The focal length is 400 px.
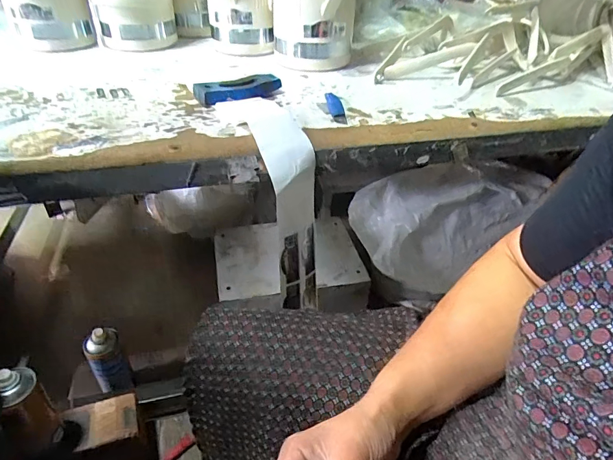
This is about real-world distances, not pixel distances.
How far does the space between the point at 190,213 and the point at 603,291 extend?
1095mm

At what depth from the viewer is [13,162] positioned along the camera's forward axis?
17.91 inches

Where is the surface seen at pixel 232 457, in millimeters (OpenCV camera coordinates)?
(-79, 242, 430)

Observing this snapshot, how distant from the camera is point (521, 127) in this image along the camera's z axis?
24.24 inches

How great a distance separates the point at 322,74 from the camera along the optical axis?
2.497 feet

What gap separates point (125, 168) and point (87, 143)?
0.209 ft

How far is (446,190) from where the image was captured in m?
0.810

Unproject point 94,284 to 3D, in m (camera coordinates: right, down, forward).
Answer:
(-0.632, 0.161, 1.205)

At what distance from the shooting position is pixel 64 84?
90.9cm

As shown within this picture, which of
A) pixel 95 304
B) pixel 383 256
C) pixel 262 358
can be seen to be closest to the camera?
pixel 262 358

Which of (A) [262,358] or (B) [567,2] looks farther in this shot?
(B) [567,2]

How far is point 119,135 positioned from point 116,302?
33.92 inches

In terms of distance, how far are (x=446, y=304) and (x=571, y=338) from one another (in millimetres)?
166

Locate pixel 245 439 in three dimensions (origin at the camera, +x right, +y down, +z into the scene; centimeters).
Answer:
(-6.2, 21.2, 41.0)

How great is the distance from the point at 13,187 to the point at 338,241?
81.9cm

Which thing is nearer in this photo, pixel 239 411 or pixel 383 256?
pixel 239 411

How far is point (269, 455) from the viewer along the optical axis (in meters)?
0.395

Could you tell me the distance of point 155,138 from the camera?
20.54 inches

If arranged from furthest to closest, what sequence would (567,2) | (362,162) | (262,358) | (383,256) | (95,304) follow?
(95,304)
(567,2)
(383,256)
(362,162)
(262,358)

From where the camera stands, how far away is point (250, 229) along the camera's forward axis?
119.0 cm

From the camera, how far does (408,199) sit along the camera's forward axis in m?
0.818

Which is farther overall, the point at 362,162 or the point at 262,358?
the point at 362,162

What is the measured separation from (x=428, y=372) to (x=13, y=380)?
1.805 feet
